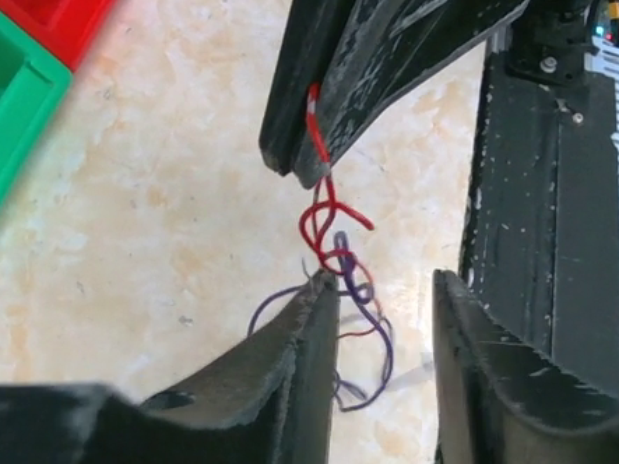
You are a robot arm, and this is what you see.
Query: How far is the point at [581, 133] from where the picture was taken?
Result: Roughly 464 millimetres.
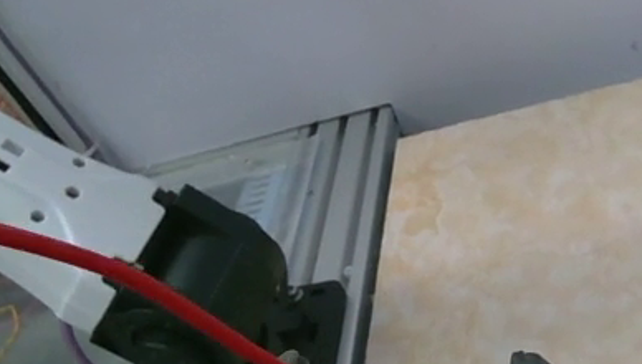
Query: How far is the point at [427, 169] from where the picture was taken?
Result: Roughly 555 millimetres.
